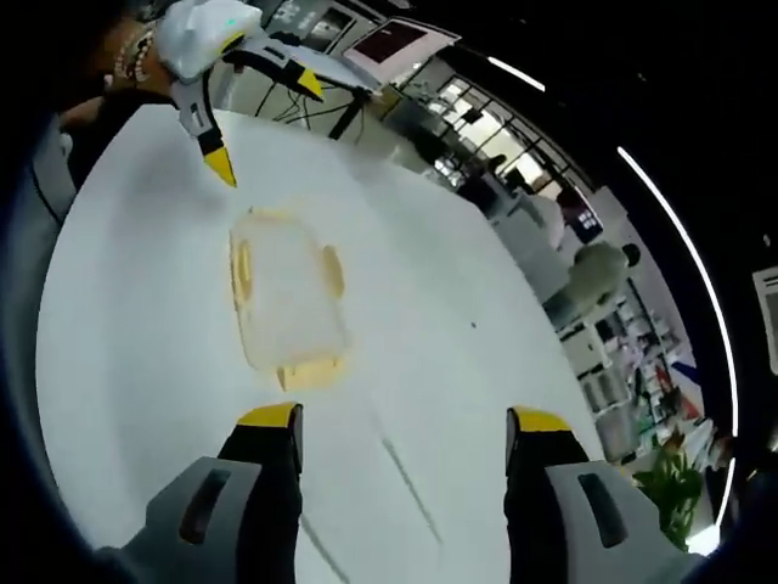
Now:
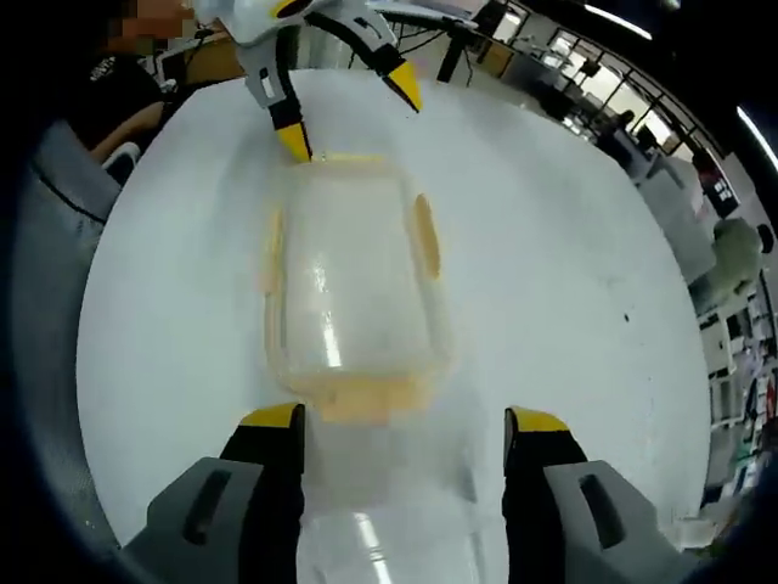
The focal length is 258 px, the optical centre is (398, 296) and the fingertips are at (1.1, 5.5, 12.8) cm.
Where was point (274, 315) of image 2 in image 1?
[245, 320]
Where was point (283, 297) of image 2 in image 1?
[250, 308]
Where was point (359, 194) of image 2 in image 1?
[283, 240]
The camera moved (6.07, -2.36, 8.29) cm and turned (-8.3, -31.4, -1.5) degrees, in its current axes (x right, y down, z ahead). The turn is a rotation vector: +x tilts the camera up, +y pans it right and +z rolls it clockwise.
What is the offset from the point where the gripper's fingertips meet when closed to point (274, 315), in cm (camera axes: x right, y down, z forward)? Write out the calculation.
In image 1: (245, 320)
Lens distortion: too large to triangulate
Estimated depth ≈ 14.4 cm
Right of the camera ≈ -7.6 cm
Down from the camera ≈ 1.2 cm
From the fingertips = (right, down, depth) − fingertips = (-7.6, 1.2, 14.4) − (1.1, 5.5, 12.8) = (-8.7, -4.3, 1.6) cm
Would closing now pinch that exact spot? no
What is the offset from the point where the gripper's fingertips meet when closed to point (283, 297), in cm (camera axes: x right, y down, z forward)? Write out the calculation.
In image 1: (250, 308)
Lens distortion: too large to triangulate
Estimated depth ≈ 15.0 cm
Right of the camera ≈ -7.2 cm
Down from the camera ≈ 0.1 cm
From the fingertips = (right, down, depth) − fingertips = (-7.2, 0.1, 15.0) − (1.1, 5.5, 12.8) = (-8.3, -5.4, 2.2) cm
Would closing now pinch that exact spot? no
